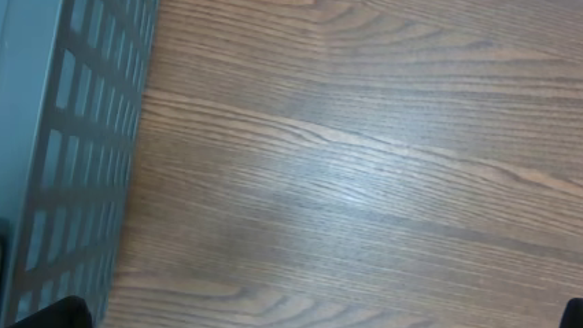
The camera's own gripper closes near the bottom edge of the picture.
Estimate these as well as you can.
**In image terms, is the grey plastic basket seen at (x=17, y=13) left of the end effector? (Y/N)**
Y

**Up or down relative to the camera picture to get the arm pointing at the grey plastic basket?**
Up

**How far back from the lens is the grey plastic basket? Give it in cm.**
17.1 cm

